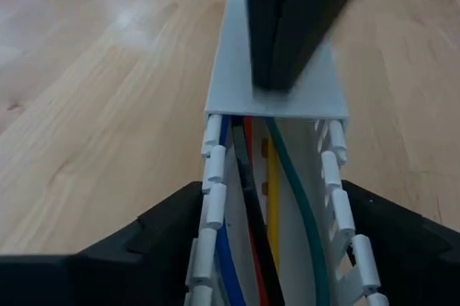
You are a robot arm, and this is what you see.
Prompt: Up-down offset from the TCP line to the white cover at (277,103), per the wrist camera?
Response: Up by 3.4 cm

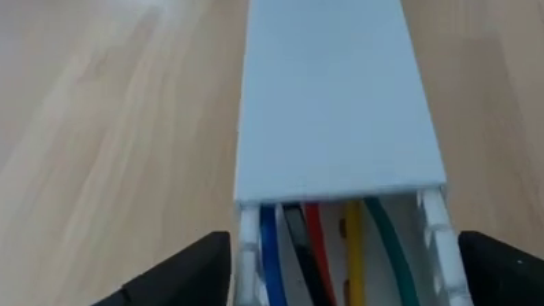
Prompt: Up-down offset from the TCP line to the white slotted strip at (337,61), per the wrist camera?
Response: Up by 4.2 cm

